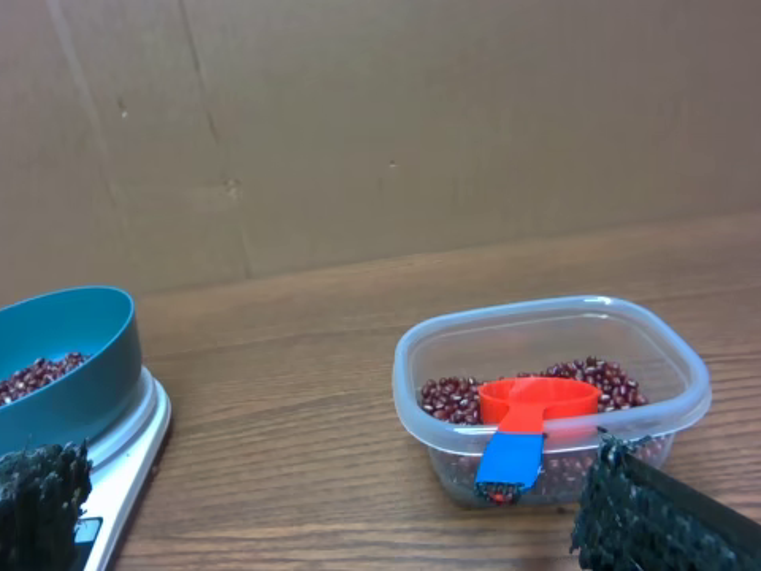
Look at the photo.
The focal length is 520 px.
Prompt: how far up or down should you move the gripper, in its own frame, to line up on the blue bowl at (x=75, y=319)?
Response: 0.135 meters down

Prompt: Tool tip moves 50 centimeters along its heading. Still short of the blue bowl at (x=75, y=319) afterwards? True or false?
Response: false

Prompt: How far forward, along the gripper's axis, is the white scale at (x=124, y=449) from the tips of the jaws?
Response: 0.202 meters

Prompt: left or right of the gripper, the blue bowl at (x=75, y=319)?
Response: left

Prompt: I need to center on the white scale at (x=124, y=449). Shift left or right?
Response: left

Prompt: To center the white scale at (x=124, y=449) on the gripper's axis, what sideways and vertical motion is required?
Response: 0.150 meters to the left; 0.181 meters down

